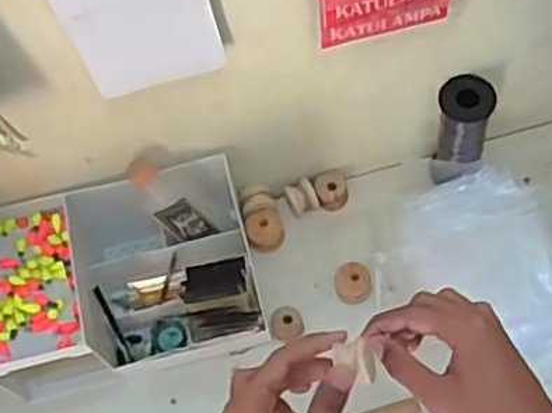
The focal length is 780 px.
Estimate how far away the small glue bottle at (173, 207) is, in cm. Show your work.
Edges: (132, 160), (198, 239)
True span ≈ 9.0 cm
Apparent span = √((198 − 132)² + (239 − 160)²) = 103 px
Depth = focal length × true span ÷ apparent span = 780 × 9.0 ÷ 103 = 68.2 cm
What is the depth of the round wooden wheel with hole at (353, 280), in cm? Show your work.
Edges: (353, 262), (353, 304)
True span ≈ 4.0 cm
Apparent span = 304 − 262 = 42 px
Depth = focal length × true span ÷ apparent span = 780 × 4.0 ÷ 42 = 74.3 cm
